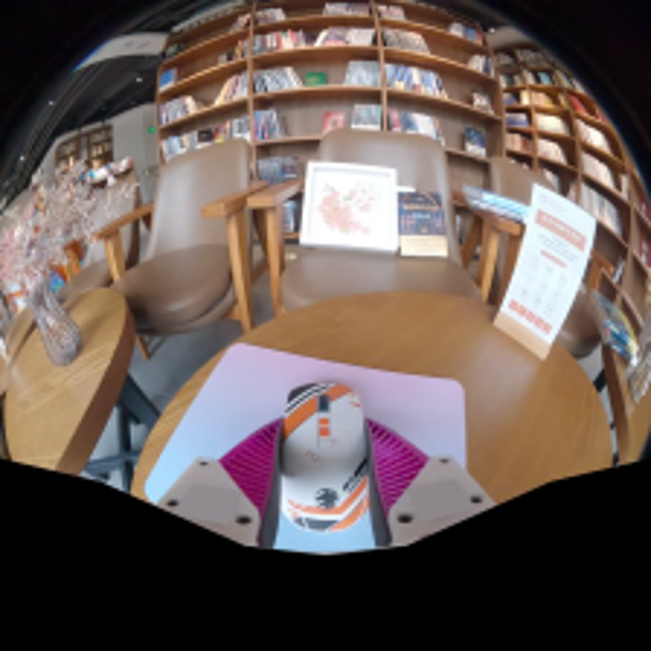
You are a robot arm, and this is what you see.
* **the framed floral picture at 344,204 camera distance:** 715 mm
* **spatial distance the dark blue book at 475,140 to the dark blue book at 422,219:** 1302 mm
